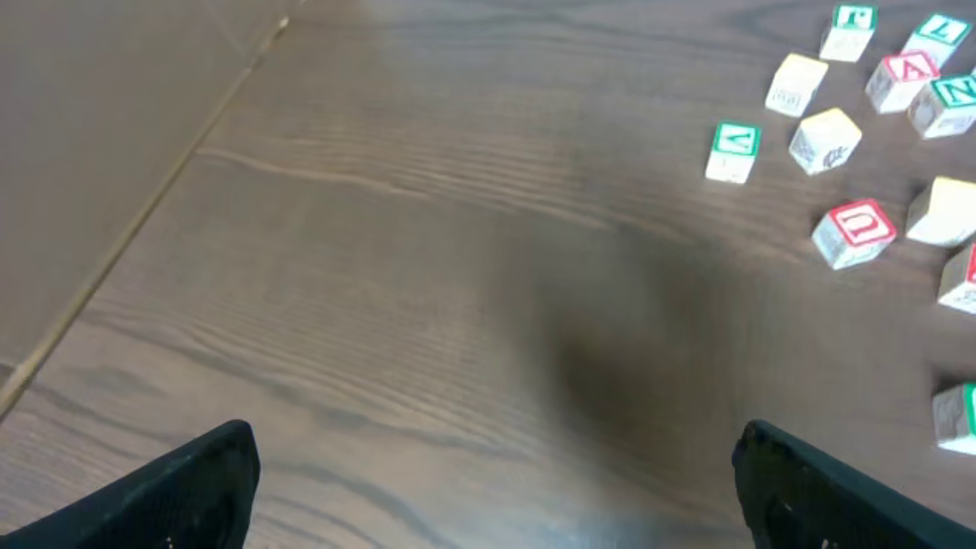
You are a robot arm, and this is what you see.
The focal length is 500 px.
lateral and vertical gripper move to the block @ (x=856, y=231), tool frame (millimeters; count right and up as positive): [+234, -41]
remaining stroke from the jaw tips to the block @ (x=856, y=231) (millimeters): 225
